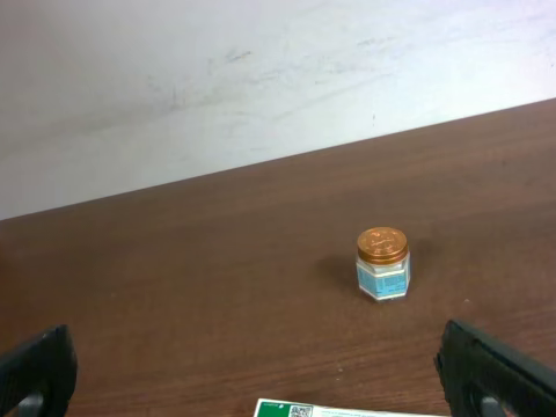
Would you say the small jar is left or right of the gripper? Reply in plain English.
Answer:
Should be right.
What is the remaining forward travel for the fingers to reach the small jar? Reply in plain English.
Answer:
Approximately 177 mm.
